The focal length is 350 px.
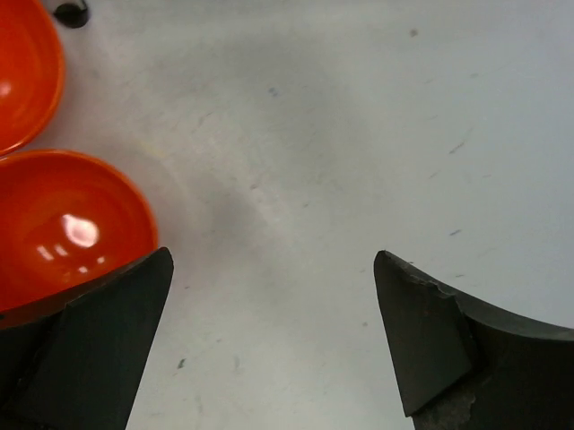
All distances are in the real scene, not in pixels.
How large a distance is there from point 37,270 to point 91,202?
58 millimetres

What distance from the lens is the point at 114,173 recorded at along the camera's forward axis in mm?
205

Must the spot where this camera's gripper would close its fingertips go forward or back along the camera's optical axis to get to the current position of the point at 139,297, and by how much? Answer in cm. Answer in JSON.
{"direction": "back", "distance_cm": 3.1}

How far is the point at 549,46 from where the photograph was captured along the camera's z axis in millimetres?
346

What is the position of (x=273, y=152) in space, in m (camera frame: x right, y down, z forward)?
(-0.012, -0.055, 0.287)

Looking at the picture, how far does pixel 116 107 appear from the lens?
25.3cm

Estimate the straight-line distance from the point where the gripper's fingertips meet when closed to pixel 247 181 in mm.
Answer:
146

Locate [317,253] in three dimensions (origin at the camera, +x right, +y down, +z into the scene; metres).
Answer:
(0.026, 0.029, 0.308)

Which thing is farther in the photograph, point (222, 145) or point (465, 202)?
point (465, 202)

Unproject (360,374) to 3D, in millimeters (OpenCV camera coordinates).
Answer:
(69, 147, 333)

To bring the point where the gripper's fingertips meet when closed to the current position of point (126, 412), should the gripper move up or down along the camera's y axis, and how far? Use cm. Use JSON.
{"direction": "down", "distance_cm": 4.5}

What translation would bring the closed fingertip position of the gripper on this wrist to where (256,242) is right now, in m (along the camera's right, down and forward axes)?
(-0.020, 0.002, 0.142)

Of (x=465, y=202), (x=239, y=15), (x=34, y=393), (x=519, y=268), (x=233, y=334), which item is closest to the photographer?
(x=34, y=393)

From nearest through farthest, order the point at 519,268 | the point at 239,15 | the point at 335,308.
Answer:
the point at 239,15, the point at 335,308, the point at 519,268

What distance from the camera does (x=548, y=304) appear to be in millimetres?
388

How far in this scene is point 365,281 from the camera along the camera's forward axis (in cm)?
32.4

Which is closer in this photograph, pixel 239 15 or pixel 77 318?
pixel 77 318

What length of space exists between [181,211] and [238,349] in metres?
0.13

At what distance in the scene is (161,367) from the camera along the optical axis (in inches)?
11.16

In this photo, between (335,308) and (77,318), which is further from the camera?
(335,308)

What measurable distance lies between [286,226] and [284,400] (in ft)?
0.52

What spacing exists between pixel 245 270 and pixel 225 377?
95 millimetres

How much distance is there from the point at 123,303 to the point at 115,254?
14.5cm

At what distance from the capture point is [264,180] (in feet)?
0.94

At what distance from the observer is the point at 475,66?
327mm

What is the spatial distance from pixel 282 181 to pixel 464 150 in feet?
0.60

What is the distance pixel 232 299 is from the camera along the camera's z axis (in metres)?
0.29
